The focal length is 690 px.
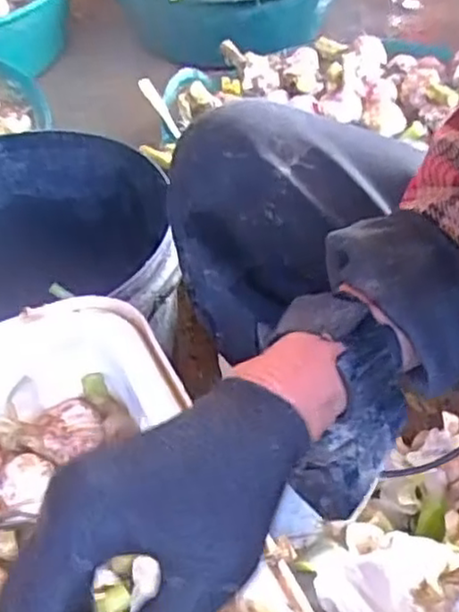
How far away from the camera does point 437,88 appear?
92.8 cm

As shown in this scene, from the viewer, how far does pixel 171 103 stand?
96.7cm

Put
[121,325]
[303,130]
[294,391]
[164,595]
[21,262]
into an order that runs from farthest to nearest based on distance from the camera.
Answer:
[21,262]
[121,325]
[303,130]
[294,391]
[164,595]

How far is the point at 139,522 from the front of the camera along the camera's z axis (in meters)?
0.234

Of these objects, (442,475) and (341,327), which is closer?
(341,327)

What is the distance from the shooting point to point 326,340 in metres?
0.278

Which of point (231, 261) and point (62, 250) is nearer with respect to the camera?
point (231, 261)

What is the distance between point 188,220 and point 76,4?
1.017m

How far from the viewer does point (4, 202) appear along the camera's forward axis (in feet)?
2.604

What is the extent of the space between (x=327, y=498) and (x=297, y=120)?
0.248 m

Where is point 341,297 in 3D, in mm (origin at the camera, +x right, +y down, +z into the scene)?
(48, -4, 293)

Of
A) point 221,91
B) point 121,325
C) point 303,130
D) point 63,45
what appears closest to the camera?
point 303,130

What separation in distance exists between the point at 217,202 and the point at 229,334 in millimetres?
122

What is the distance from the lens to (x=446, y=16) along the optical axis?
1.495 metres

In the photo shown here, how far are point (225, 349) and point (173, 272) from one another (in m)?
0.113

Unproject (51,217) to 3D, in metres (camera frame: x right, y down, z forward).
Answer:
(-0.207, -0.103, 0.827)

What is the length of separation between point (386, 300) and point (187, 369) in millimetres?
631

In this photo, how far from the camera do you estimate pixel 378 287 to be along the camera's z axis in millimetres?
293

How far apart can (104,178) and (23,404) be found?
1.181 ft

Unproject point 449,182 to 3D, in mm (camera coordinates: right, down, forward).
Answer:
(105, -59, 325)

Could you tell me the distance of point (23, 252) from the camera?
0.844 meters

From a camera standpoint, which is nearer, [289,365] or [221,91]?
[289,365]

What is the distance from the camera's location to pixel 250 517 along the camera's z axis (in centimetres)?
23.6
